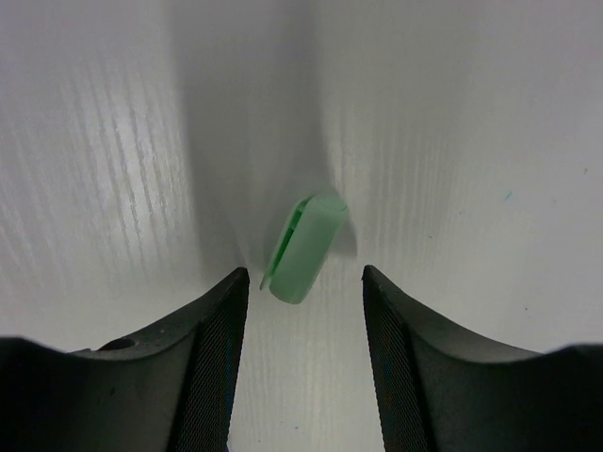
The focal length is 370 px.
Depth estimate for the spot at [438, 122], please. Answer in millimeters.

Around 136 mm

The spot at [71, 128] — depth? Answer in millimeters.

Around 114 mm

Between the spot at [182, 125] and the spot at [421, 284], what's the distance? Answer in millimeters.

Around 122 mm

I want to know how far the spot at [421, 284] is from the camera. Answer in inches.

Around 6.7 in

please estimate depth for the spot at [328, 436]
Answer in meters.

Around 0.208 m

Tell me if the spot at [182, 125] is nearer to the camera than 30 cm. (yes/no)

Yes

